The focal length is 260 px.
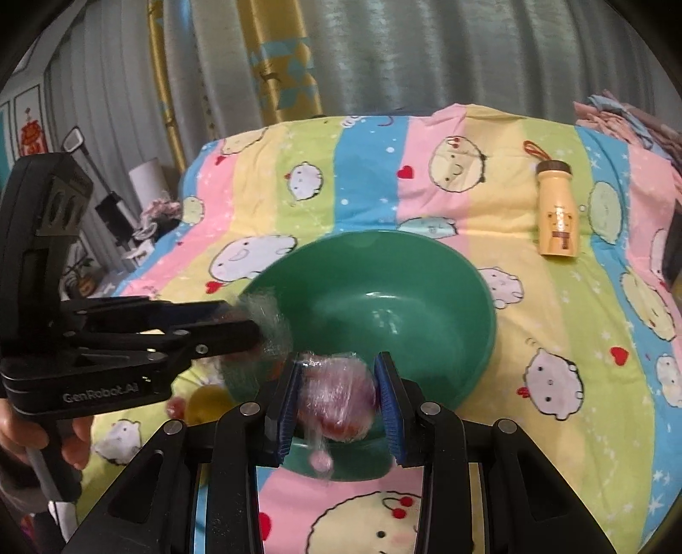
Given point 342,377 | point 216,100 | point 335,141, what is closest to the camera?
point 342,377

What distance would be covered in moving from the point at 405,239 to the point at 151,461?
251mm

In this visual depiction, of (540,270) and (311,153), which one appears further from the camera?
(311,153)

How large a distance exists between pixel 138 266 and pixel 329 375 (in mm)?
620

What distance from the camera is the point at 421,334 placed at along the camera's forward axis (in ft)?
0.79

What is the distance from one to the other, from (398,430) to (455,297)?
0.556 ft

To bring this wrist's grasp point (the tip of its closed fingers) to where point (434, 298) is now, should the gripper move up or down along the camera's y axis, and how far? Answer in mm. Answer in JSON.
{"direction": "up", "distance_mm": 30}

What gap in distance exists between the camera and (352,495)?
0.14 metres

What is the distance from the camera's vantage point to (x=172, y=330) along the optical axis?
0.353 feet

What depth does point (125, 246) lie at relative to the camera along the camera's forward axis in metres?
1.08

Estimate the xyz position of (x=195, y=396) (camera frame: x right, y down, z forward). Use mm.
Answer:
(-115, 84, 176)

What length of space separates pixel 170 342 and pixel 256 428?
5.8cm

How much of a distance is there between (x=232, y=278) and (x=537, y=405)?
425 mm

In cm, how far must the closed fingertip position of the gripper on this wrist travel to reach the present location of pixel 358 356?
11.6

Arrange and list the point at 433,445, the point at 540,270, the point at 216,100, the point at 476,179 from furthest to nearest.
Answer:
the point at 216,100, the point at 476,179, the point at 540,270, the point at 433,445

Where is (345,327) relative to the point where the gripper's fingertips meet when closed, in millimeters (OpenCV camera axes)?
(5, 1, 139)

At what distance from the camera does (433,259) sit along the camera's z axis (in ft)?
0.76

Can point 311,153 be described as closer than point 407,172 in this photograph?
No

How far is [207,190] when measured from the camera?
554 mm

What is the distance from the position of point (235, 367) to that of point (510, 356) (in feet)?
0.76

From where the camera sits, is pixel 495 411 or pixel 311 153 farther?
pixel 311 153

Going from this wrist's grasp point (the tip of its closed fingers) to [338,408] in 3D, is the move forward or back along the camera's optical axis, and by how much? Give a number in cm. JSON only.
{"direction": "back", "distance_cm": 3.4}

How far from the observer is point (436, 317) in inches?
9.52

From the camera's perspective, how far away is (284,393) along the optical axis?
89mm

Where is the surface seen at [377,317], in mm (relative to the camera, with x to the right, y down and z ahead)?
(40, 27, 269)

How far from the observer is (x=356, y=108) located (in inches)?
27.20

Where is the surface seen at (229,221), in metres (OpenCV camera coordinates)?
(-0.253, -0.162, 0.558)
